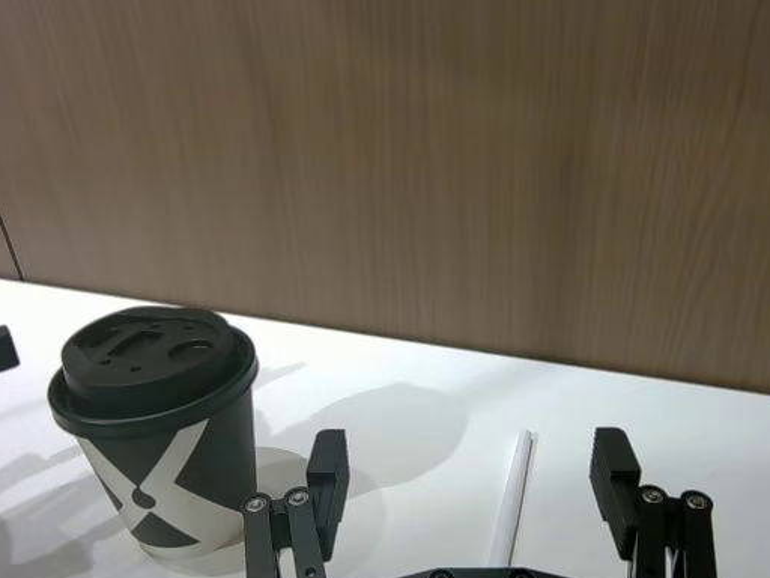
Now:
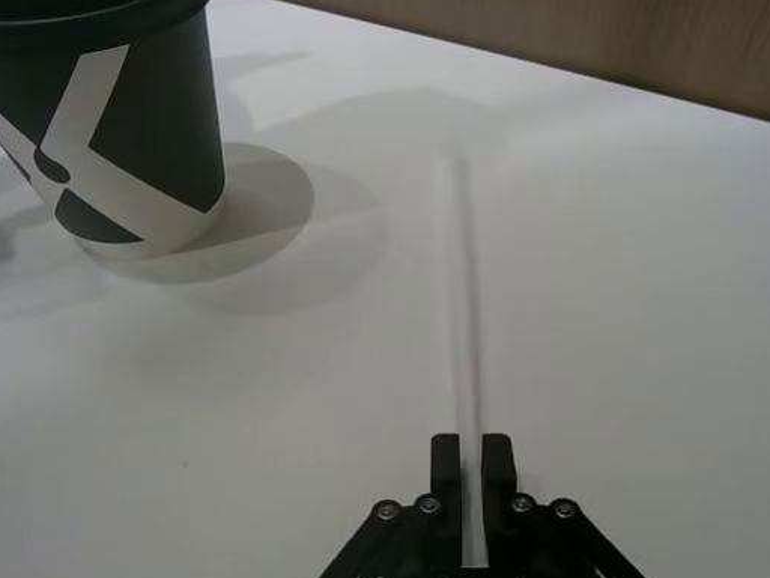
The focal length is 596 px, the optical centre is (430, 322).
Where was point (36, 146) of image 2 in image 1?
[136, 486]
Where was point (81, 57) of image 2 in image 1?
[179, 431]
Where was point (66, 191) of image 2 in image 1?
[150, 514]
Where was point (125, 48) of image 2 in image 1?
[206, 421]
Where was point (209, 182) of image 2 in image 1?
[248, 489]
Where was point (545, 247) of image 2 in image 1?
[504, 506]
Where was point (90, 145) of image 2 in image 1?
[176, 481]
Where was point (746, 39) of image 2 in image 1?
[625, 326]
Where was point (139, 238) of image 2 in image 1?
[196, 541]
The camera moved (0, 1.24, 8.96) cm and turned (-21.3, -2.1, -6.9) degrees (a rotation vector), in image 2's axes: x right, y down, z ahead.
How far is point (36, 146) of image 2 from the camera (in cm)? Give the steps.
In image 1: (136, 486)
Lens distortion: small
Corrected for the turn = (136, 486) rotated by (21.3, 2.1, 6.9) degrees = (165, 226)
Parallax in x = 165 - 36 = 129 px
Pixels from centre = 165 - 430 = -265 px
Depth = (focal length * move right - pixels from centre * move ahead) / parallax = (596 * 0 - (-265) * 8.96) / 129 = (0 - (-2374.4)) / 129 = 2374.4 / 129 = 18.4 cm
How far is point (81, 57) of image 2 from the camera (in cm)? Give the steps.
In image 1: (179, 431)
Lens distortion: small
Corrected for the turn = (179, 431) rotated by (21.3, 2.1, 6.9) degrees = (204, 178)
Parallax in x = 204 - 81 = 123 px
Pixels from centre = 204 - 430 = -226 px
Depth = (focal length * move right - pixels from centre * move ahead) / parallax = (596 * 0 - (-226) * 8.96) / 123 = (0 - (-2024.96)) / 123 = 2024.96 / 123 = 16.5 cm
